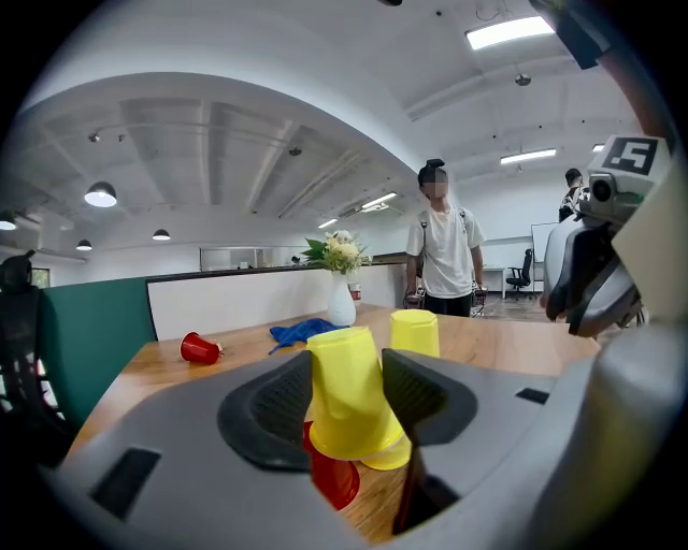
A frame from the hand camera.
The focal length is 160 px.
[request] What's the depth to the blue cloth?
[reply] 466 millimetres.
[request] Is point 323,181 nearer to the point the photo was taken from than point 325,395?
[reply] No.
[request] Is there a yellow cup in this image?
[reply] Yes.
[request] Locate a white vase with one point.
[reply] 341,304
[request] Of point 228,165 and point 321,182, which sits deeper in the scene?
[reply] Point 321,182.
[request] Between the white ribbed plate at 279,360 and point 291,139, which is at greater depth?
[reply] Not in this picture.
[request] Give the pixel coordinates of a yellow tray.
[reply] Yellow tray not visible.
